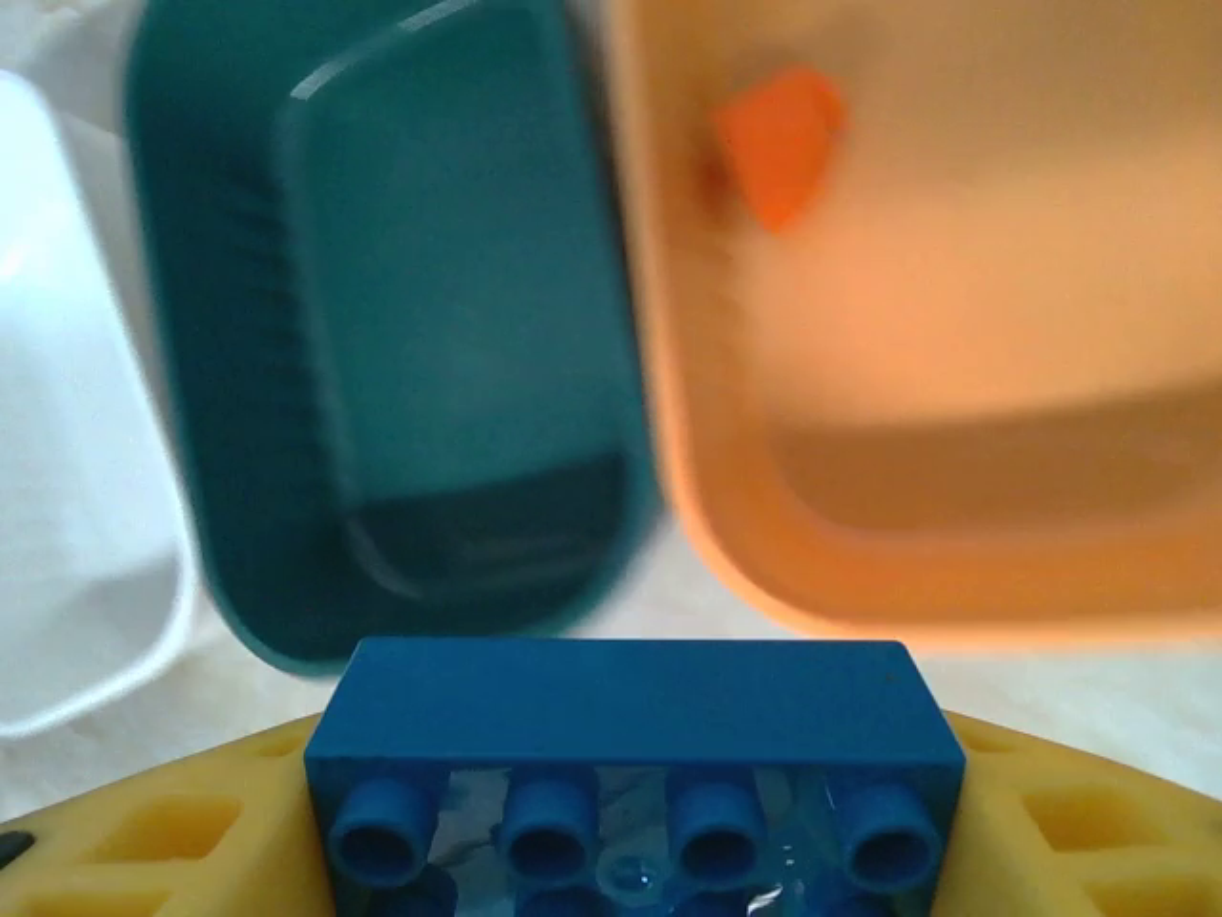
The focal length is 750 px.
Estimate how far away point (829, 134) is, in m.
0.217
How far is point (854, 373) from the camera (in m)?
0.231
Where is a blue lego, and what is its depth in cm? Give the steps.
Position in the image: (499, 778)
Edge pixels: (308, 777), (961, 777)
Apparent size = 961 - 308 = 653 px
True size: about 6.4 cm
Distance = focal length * true size / apparent size = 750 * 6.4 / 653 = 7.4 cm
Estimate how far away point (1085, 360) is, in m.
0.209
